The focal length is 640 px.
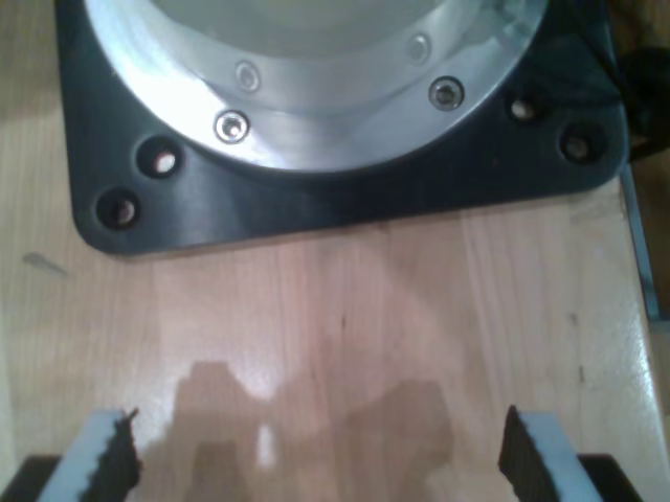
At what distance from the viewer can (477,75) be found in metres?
0.159

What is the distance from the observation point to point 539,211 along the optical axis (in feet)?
0.562

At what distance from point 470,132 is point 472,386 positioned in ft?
0.220

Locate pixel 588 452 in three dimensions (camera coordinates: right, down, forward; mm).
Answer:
(65, 50, 165)

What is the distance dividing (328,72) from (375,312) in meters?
0.063

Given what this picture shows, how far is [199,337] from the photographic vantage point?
172mm

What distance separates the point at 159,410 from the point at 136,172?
0.064 meters

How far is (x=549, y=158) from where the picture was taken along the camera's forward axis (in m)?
0.168

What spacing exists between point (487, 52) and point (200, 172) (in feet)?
0.261

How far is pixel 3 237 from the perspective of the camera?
0.177 metres

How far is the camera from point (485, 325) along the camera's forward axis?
169 millimetres

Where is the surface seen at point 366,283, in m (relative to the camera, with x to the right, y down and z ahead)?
(0.008, 0.008, 0.171)

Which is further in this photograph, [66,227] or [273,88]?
[66,227]

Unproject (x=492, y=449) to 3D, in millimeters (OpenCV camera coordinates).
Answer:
(40, 50, 166)

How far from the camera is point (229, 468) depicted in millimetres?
169

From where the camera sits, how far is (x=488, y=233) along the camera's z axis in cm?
17.1

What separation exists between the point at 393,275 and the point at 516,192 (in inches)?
1.53

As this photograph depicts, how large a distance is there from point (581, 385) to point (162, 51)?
136 millimetres

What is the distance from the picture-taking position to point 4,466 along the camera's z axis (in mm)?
171
